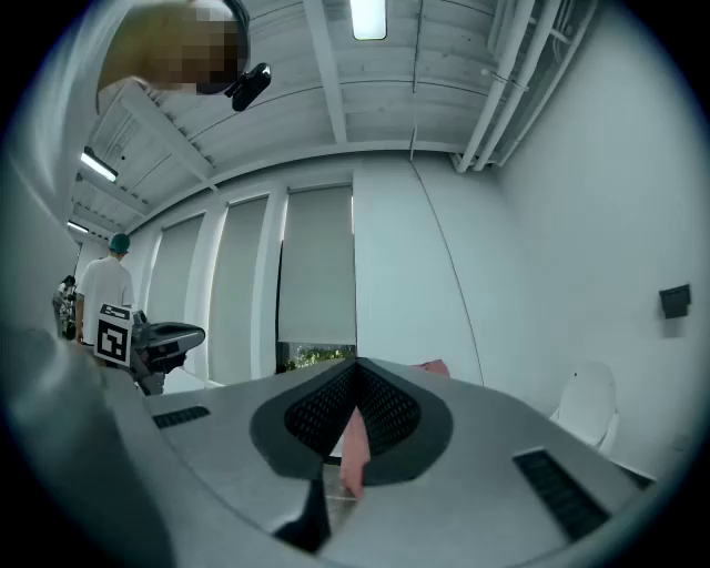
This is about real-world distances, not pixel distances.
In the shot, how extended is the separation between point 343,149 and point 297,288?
53.77 inches

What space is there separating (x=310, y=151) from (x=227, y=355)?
84.16 inches

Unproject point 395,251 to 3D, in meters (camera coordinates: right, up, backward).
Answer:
(0.300, 0.201, -1.221)

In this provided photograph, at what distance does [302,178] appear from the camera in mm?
1541

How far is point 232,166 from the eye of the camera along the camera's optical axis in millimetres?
1421

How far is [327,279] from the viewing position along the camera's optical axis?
1.436 m

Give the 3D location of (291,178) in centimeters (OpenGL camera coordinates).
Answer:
(-66.4, 104.0, -153.0)

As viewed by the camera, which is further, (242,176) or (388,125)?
(242,176)

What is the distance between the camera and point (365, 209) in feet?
4.328

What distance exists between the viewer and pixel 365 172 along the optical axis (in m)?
1.432

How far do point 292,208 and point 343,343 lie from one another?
143.4cm

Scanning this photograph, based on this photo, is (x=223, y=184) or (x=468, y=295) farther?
(x=223, y=184)

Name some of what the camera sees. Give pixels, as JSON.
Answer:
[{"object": "pink chair", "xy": [430, 368]}]

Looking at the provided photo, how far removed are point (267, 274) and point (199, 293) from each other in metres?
0.943

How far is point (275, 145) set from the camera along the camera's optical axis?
138.7cm

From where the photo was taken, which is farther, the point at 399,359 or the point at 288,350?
the point at 288,350

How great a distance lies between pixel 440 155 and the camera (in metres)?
1.418

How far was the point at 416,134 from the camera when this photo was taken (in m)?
1.243
